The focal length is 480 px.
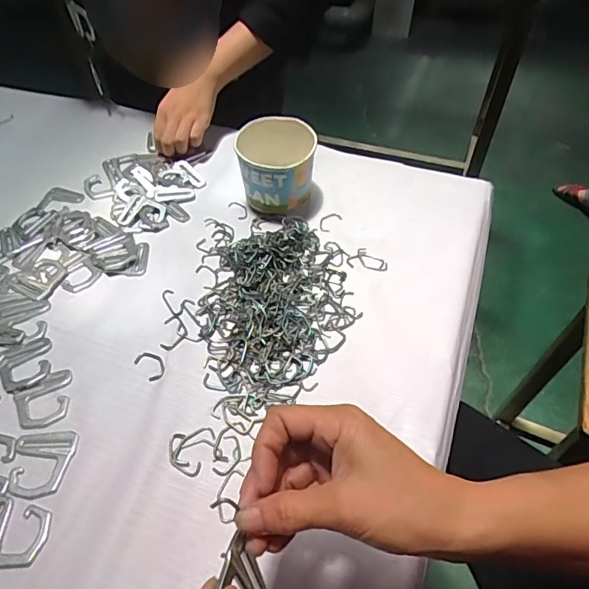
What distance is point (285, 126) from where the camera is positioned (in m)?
0.558

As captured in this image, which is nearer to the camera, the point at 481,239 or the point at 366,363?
the point at 366,363

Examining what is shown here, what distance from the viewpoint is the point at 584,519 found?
0.237m

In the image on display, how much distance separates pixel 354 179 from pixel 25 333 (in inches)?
15.98

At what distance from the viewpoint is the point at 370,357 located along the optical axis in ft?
1.429

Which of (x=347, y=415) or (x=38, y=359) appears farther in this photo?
(x=38, y=359)

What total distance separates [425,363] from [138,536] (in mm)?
272

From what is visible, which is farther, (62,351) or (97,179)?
(97,179)

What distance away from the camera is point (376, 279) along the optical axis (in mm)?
499

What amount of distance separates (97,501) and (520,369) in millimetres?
1361

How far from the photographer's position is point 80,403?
1.315 ft

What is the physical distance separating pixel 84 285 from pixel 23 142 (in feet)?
1.044

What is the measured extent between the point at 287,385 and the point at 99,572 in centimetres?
19.2

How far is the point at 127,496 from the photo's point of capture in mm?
350

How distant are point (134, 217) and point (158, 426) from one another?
0.880ft

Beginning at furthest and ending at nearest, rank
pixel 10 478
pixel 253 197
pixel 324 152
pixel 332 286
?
pixel 324 152, pixel 253 197, pixel 332 286, pixel 10 478

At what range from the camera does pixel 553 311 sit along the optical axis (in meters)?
1.583

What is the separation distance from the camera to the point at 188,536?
332mm

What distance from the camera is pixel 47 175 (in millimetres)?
623

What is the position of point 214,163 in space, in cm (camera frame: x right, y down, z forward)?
(-10.5, -17.1, 62.4)

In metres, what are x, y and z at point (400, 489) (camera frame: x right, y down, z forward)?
(0.050, 0.093, 0.227)

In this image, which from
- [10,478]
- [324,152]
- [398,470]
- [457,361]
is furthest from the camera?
[324,152]

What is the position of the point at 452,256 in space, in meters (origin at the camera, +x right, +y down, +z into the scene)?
(0.176, -0.042, 0.537)
